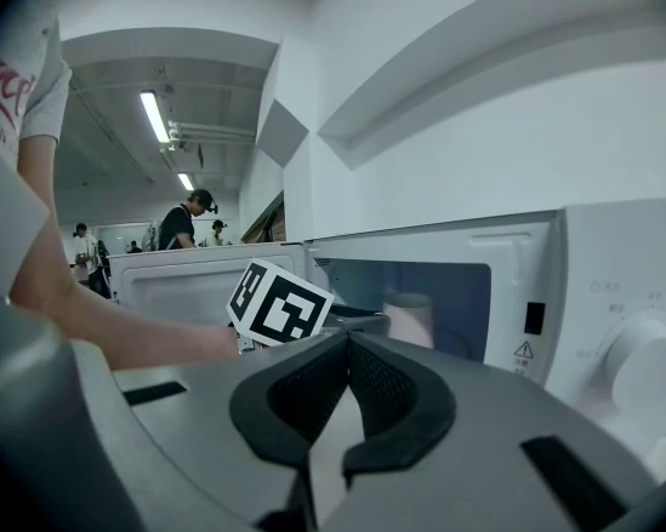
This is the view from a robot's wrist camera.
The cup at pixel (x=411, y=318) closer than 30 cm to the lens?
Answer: yes
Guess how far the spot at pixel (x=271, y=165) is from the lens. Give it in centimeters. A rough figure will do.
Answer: approx. 150 cm
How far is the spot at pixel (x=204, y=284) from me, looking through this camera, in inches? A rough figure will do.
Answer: approx. 11 in
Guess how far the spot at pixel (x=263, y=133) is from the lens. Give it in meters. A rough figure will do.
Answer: approx. 0.78 m
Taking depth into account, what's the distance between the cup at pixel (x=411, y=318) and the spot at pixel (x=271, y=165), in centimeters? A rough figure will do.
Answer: approx. 174 cm
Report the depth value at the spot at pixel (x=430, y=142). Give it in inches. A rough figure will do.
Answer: approx. 16 in
